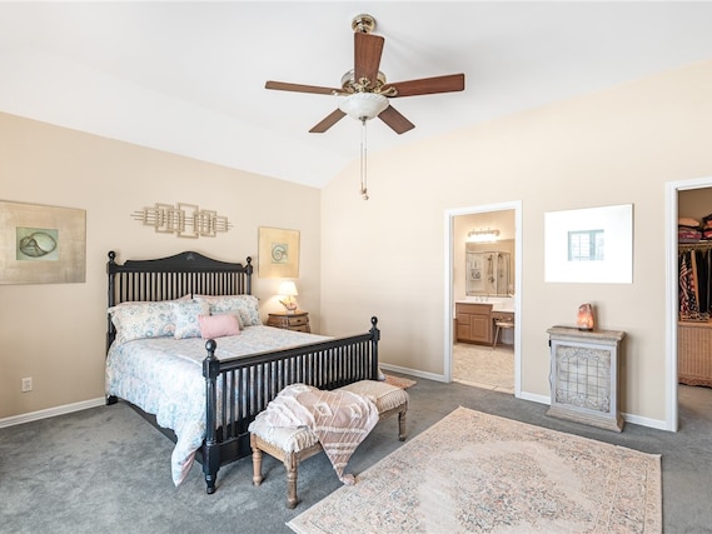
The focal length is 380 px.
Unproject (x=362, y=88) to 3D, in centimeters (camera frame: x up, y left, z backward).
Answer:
(116, -4, -247)

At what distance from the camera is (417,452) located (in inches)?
113

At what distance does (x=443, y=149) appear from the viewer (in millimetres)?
4735

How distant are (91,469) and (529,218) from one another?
4.40m

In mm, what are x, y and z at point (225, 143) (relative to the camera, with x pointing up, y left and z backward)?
(1493, 1569, -4574)

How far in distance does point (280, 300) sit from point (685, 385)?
5.15 meters

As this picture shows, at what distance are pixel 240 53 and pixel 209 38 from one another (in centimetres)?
26

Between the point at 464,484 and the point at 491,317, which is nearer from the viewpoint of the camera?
the point at 464,484

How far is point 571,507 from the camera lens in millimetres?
2213

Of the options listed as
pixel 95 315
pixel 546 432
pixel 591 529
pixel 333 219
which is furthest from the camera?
pixel 333 219

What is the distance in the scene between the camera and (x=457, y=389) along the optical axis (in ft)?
14.6

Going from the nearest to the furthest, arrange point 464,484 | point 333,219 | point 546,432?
point 464,484, point 546,432, point 333,219

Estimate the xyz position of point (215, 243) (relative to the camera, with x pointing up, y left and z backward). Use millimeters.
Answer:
(302, 1775, -4802)

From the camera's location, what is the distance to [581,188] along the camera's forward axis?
3782mm

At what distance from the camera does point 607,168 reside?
3.63 metres

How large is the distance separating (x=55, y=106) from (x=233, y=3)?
2178mm

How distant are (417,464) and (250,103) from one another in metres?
3.59

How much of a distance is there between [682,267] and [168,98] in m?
6.29

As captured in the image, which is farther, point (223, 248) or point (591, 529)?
point (223, 248)

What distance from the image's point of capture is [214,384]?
7.76 ft

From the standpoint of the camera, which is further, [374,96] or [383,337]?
[383,337]

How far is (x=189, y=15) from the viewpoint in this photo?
2.53m

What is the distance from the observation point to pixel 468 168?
4.53 meters
